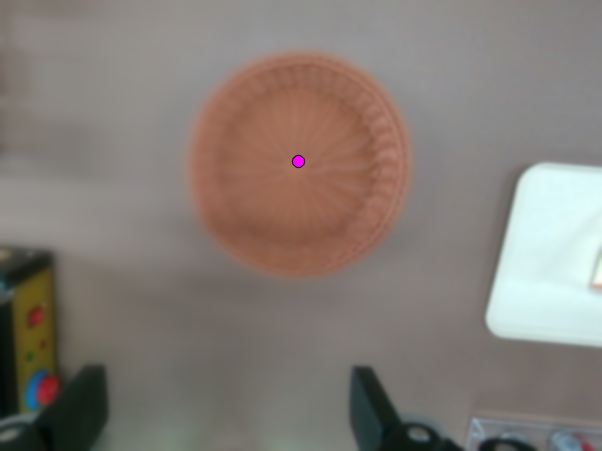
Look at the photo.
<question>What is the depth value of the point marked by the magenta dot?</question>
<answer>Roughly 22.8 inches.</answer>
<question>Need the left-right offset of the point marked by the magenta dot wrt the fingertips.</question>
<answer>2.6 inches to the right.</answer>
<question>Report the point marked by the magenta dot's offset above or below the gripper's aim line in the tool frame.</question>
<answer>3.5 inches up.</answer>
